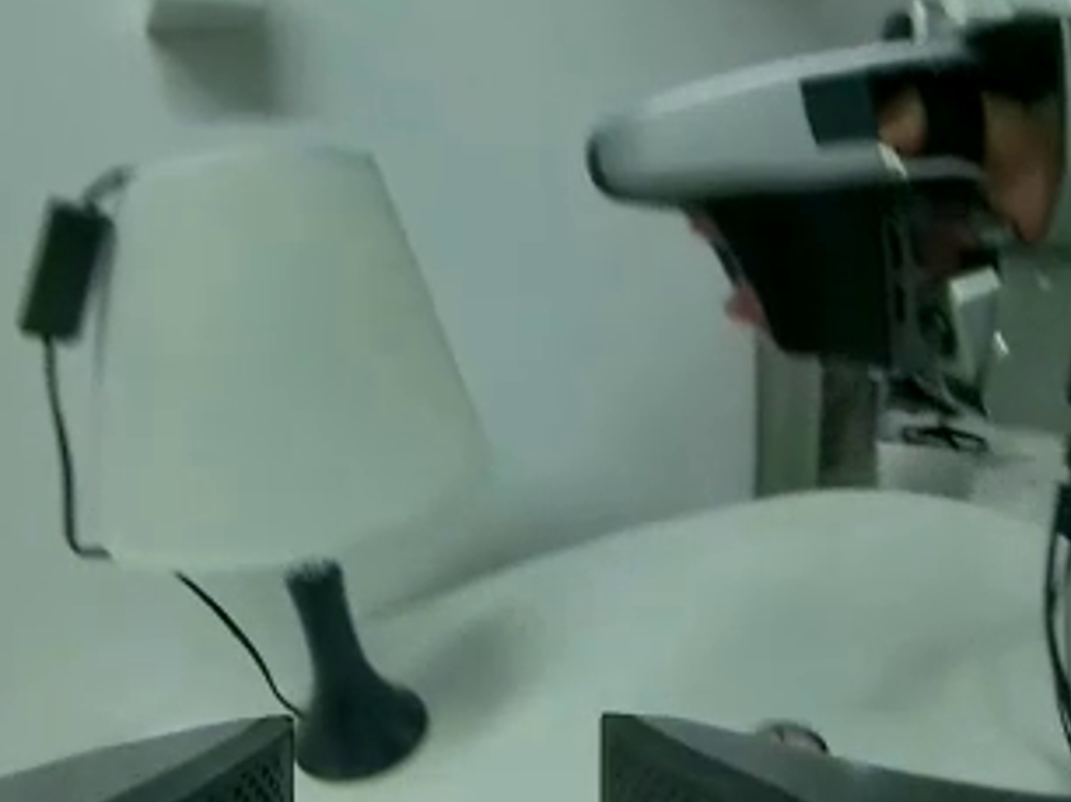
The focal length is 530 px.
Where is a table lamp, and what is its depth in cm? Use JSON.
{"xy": [288, 411], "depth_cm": 21.1}
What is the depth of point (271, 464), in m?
0.210
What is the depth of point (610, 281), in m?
0.677
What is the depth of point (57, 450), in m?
0.319
